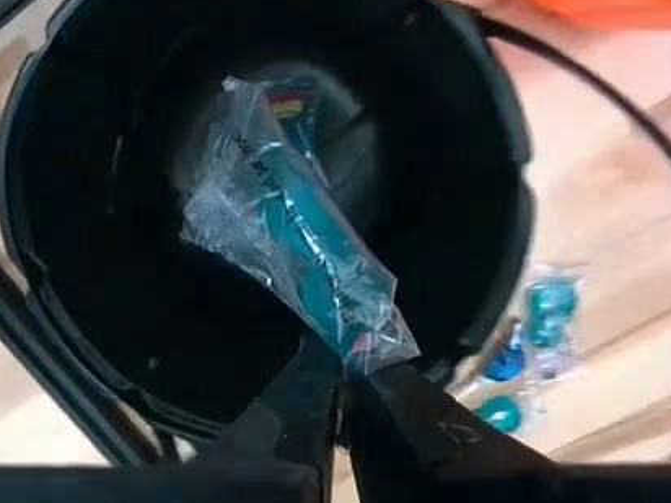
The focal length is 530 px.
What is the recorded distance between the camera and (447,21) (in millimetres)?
158

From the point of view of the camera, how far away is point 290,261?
9.7 cm

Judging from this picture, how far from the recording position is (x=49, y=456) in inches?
13.79

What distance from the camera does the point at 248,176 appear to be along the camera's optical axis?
0.105 m

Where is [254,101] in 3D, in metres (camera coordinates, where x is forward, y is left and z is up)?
(0.106, 0.017, 0.030)

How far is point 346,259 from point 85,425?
0.302m

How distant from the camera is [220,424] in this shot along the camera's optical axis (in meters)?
0.205

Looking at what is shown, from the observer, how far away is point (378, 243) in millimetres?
293

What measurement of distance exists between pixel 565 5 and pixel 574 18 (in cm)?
2.1

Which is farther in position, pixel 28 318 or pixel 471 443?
pixel 28 318

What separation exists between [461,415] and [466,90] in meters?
0.134

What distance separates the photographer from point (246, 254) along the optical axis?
0.340ft

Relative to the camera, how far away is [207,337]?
0.808ft

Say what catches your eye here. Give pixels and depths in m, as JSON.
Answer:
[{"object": "blue twist-wrapped candy", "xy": [295, 233], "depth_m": 0.097}]

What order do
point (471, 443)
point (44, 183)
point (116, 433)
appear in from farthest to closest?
1. point (116, 433)
2. point (44, 183)
3. point (471, 443)

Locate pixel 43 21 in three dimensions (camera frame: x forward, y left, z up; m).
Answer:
(0.271, 0.157, 0.123)

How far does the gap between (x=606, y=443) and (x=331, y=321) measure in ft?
1.138

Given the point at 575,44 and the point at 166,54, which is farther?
the point at 575,44
